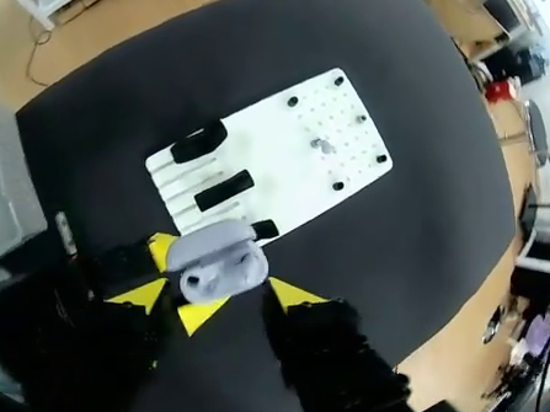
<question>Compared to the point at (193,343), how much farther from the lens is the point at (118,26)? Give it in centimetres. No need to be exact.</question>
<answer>62 cm</answer>
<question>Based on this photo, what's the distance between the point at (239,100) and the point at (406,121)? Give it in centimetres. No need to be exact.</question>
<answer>26 cm</answer>
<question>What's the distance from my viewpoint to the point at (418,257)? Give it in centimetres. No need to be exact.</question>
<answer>36 cm</answer>
